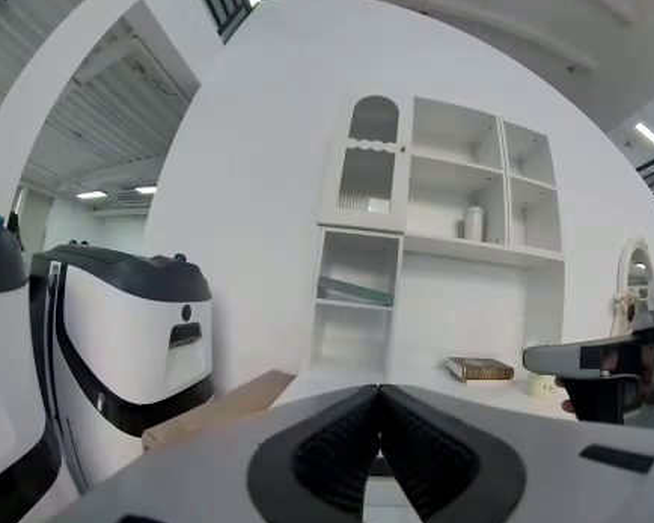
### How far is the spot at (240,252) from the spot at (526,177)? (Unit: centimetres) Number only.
148.2

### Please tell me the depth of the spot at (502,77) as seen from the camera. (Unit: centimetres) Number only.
103.4

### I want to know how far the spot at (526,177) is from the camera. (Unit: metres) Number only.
0.854

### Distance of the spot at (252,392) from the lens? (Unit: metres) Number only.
0.680

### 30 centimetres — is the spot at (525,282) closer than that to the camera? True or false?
False.

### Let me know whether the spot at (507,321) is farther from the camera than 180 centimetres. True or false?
False.

